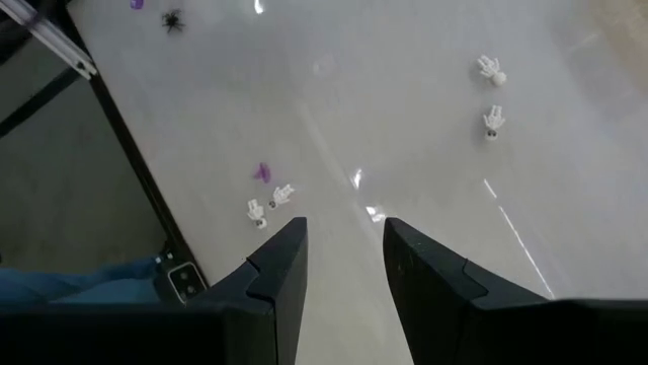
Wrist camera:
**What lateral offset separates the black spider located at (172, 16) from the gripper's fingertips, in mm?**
Left by 201 mm

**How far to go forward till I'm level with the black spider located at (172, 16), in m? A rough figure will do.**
Approx. 0.36 m

